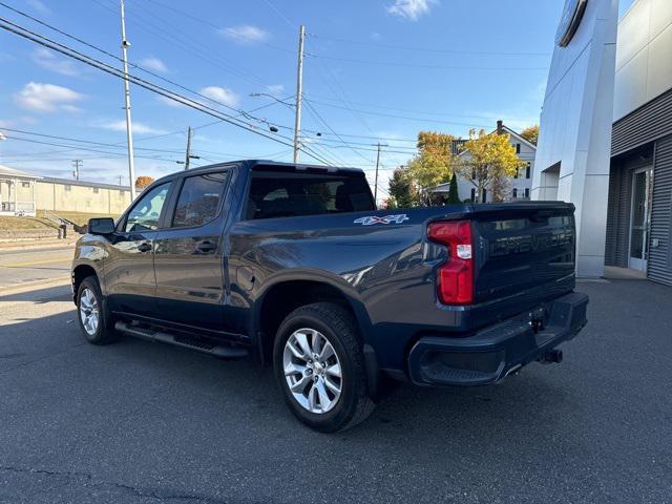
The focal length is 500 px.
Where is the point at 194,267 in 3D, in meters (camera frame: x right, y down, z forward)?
(-1.20, 0.13, 4.21)

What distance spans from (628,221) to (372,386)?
43.7 ft

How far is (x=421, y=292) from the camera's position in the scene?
283 centimetres

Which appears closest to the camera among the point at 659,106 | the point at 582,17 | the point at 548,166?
the point at 659,106

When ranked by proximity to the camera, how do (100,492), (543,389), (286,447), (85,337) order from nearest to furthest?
(100,492) → (286,447) → (543,389) → (85,337)

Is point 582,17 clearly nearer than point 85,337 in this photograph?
No

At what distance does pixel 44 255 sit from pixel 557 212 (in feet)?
66.1

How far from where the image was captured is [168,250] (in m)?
4.48

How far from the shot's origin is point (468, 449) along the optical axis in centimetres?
319

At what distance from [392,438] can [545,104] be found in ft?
53.7

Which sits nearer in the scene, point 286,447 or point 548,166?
point 286,447

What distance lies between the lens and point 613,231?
47.3 ft

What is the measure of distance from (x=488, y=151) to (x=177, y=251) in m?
42.5

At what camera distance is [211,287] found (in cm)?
407

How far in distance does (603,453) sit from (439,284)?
5.20 ft

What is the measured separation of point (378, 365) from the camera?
3.08 m

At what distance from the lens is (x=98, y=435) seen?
3.44 m

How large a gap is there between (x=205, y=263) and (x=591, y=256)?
10082mm

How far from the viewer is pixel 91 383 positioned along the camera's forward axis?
4465 millimetres

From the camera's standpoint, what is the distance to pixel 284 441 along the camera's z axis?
10.9 feet

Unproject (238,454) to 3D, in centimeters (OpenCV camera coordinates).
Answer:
(-62, 129, 317)

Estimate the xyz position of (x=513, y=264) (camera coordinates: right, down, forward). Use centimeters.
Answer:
(113, 8, 315)

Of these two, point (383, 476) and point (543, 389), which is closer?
point (383, 476)
